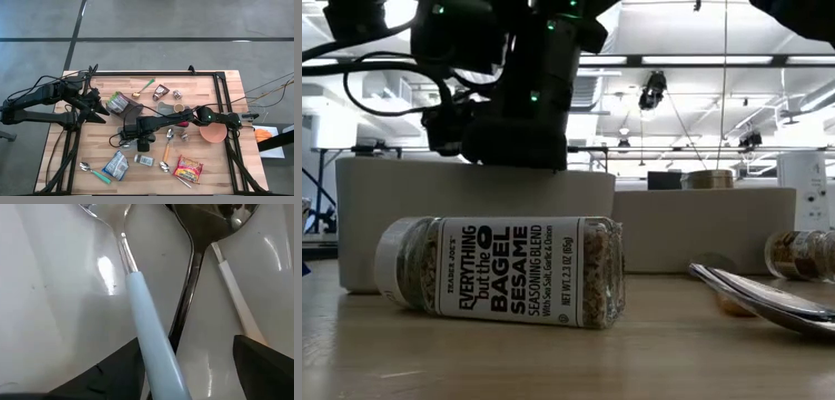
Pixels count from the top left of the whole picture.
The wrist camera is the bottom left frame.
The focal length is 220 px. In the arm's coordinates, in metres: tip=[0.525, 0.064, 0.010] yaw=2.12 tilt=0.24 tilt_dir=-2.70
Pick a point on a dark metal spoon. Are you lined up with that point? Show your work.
Dark metal spoon: pixel (191, 278)
Where the gripper would land: (193, 345)
Offset right in the picture ≈ -0.003 m
Offset up in the picture ≈ 0.033 m
Picture right, in the arm's axes = (cos(yaw), sin(yaw)) = (cos(2.12), sin(2.12)) = (-0.522, 0.853)
Picture up, in the arm's axes = (-sin(yaw), cos(yaw)) = (-0.853, -0.522)
Move = offset right × picture right + offset up × picture up = -0.003 × (-0.522, 0.853) + 0.033 × (-0.853, -0.522) = (-0.027, -0.020) m
Goal = tip + move = (0.525, 0.064) + (-0.027, -0.020) = (0.498, 0.044) m
Length of the move = √((-0.027)² + (-0.020)²) = 0.034 m
Lined up (within 0.02 m)? 0.034 ≥ 0.02, so no
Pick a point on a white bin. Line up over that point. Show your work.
White bin: pixel (19, 291)
Where the gripper would land: (193, 345)
Offset right in the picture ≈ -0.080 m
Offset up in the picture ≈ 0.028 m
Picture right, in the arm's axes = (cos(yaw), sin(yaw)) = (cos(2.12), sin(2.12)) = (-0.522, 0.853)
Picture up, in the arm's axes = (-sin(yaw), cos(yaw)) = (-0.853, -0.522)
Move = offset right × picture right + offset up × picture up = -0.080 × (-0.522, 0.853) + 0.028 × (-0.853, -0.522) = (0.018, -0.083) m
Goal = tip + move = (0.525, 0.064) + (0.018, -0.083) = (0.543, -0.019) m
Length of the move = √(0.018² + (-0.083)²) = 0.085 m
Lined up to begin with (within 0.02 m)? 0.085 ≥ 0.02, so no
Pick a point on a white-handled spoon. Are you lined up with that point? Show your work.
White-handled spoon: pixel (236, 291)
Where the gripper would land: (193, 345)
Offset right in the picture ≈ 0.020 m
Offset up in the picture ≈ 0.027 m
Picture right, in the arm's axes = (cos(yaw), sin(yaw)) = (cos(2.12), sin(2.12)) = (-0.522, 0.853)
Picture up, in the arm's axes = (-sin(yaw), cos(yaw)) = (-0.853, -0.522)
Move = offset right × picture right + offset up × picture up = 0.020 × (-0.522, 0.853) + 0.027 × (-0.853, -0.522) = (-0.033, 0.003) m
Goal = tip + move = (0.525, 0.064) + (-0.033, 0.003) = (0.492, 0.067) m
Length of the move = √((-0.033)² + 0.003²) = 0.033 m
Lined up (within 0.02 m)? 0.033 ≥ 0.02, so no
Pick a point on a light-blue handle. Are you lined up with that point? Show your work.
Light-blue handle: pixel (144, 318)
Where the gripper would land: (193, 345)
Offset right in the picture ≈ -0.022 m
Offset up in the picture ≈ 0.017 m
Picture right, in the arm's axes = (cos(yaw), sin(yaw)) = (cos(2.12), sin(2.12)) = (-0.522, 0.853)
Picture up, in the arm's axes = (-sin(yaw), cos(yaw)) = (-0.853, -0.522)
Move = offset right × picture right + offset up × picture up = -0.022 × (-0.522, 0.853) + 0.017 × (-0.853, -0.522) = (-0.003, -0.028) m
Goal = tip + move = (0.525, 0.064) + (-0.003, -0.028) = (0.522, 0.036) m
Length of the move = √((-0.003)² + (-0.028)²) = 0.028 m
Lined up (within 0.02 m)? 0.028 ≥ 0.02, so no
